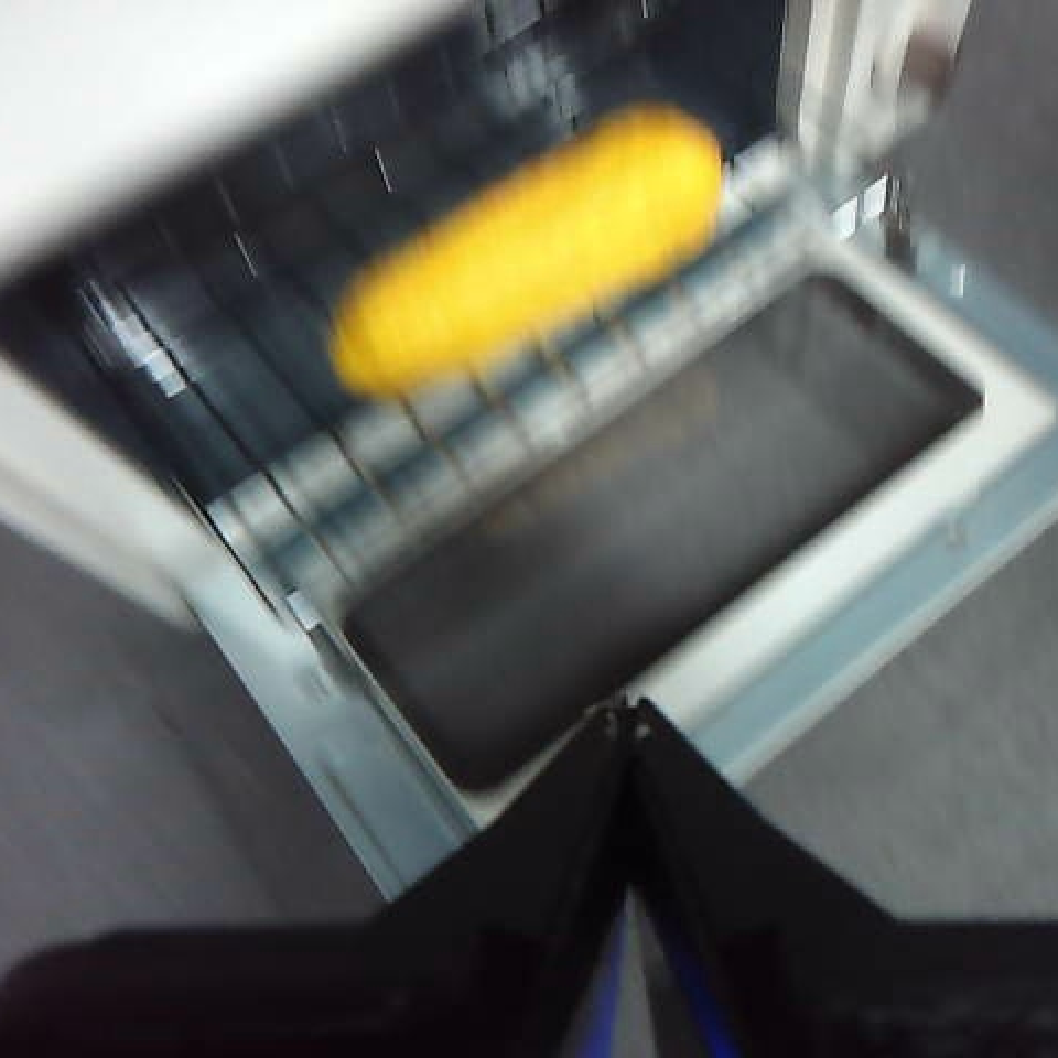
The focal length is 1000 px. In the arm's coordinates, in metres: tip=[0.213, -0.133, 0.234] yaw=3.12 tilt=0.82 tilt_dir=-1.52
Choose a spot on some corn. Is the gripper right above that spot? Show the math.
Corn: pixel (534, 247)
Spot straight below the gripper: (691, 926)
Gap right in the image ~ -0.036 m
Gap up in the image ~ 0.179 m
Image right, in the arm's axes = (cos(yaw), sin(yaw)) = (cos(3.12), sin(3.12)) = (-1.000, 0.022)
Image up, in the arm's axes = (-sin(yaw), cos(yaw)) = (-0.022, -1.000)
Move = gap right * image right + gap up * image up = -0.036 * (-1.000, 0.022) + 0.179 * (-0.022, -1.000) = (0.032, -0.180) m
Goal = tip + move = (0.213, -0.133) + (0.032, -0.180) = (0.245, -0.313) m
Length of the move = sqrt(0.032**2 + (-0.180)**2) = 0.183 m
Lined up (within 0.02 m)? 0.183 >= 0.02, so no
